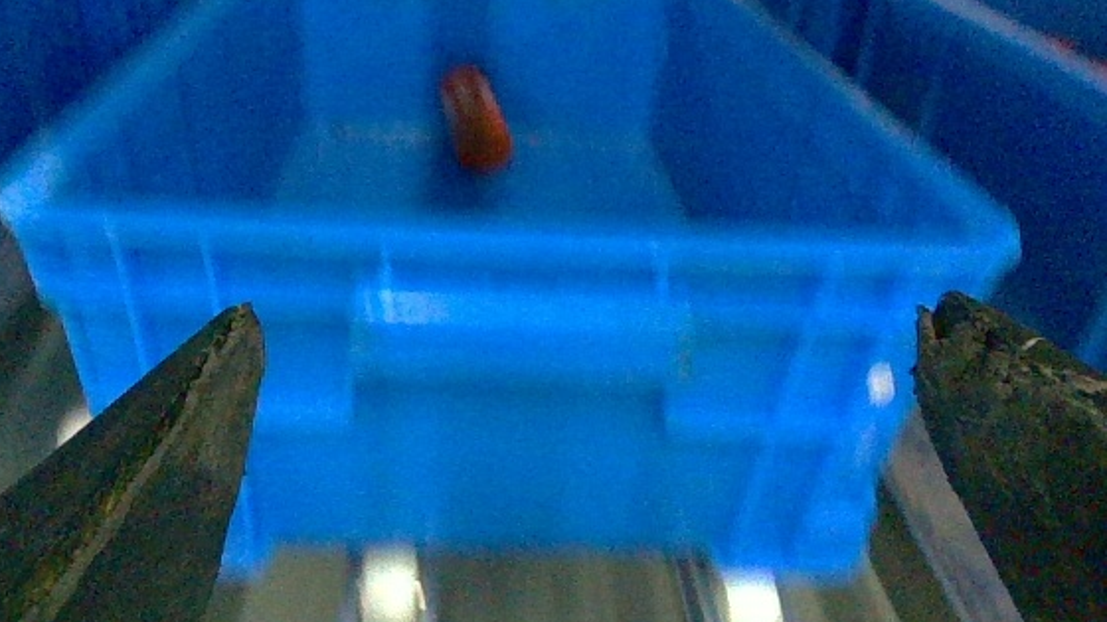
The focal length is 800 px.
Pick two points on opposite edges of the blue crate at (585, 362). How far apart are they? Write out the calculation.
Real span ≈ 39.6 cm
Edge pixels: (184, 19), (831, 573)
Apparent span = sqrt((831 - 184)^2 + (573 - 19)^2) = 852 px
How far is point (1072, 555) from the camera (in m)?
0.08
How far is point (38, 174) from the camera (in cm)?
25.0
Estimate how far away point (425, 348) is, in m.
0.24
